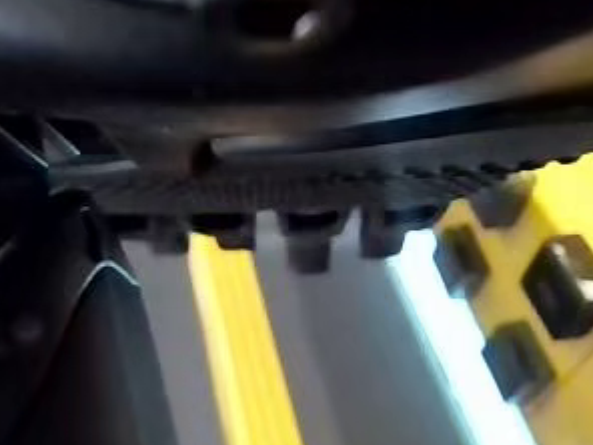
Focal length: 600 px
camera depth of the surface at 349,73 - 0.060m
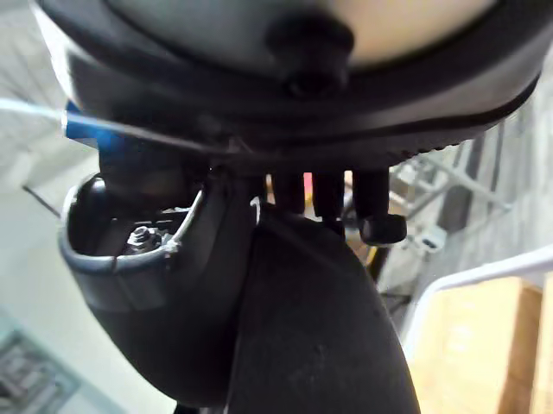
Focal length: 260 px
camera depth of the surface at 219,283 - 0.061m
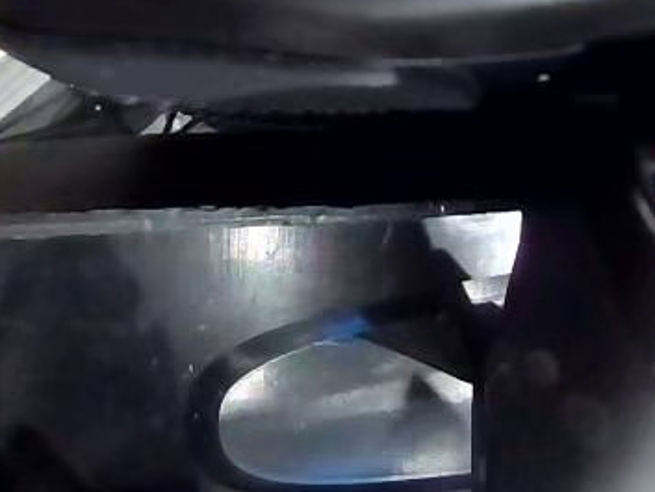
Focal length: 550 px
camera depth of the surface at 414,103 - 0.061m
